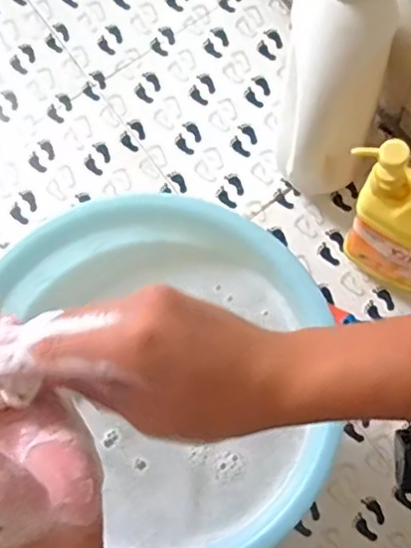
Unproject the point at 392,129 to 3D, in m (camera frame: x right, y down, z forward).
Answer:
(0.267, -0.203, 0.881)

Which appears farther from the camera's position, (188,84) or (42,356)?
(188,84)

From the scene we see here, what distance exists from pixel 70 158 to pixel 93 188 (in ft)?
0.184

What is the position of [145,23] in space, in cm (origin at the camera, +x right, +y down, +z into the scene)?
(-8.5, -36.9, 97.3)

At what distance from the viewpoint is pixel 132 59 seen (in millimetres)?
961

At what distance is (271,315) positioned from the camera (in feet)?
1.945

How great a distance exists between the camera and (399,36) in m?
0.744

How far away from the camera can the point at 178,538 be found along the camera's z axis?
54.8 cm

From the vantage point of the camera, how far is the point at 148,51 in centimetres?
96.1

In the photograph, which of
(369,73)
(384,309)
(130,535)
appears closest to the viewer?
(130,535)

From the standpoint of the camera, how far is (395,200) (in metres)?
0.640

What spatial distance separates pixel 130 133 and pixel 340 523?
603 mm

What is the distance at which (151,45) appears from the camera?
3.163 feet

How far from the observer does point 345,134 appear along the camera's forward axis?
28.58 inches

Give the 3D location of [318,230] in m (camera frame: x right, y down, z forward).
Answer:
(0.158, -0.059, 0.852)

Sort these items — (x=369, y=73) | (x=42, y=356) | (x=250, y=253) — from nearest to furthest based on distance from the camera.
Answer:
1. (x=42, y=356)
2. (x=250, y=253)
3. (x=369, y=73)

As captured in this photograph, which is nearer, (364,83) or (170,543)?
(170,543)

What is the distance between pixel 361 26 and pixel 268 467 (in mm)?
443

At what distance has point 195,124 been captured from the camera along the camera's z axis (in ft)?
3.010

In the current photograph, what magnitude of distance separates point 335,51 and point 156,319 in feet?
1.476

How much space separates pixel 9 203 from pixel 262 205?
352 mm

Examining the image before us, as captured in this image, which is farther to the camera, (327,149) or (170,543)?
(327,149)

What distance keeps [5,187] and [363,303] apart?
525 mm
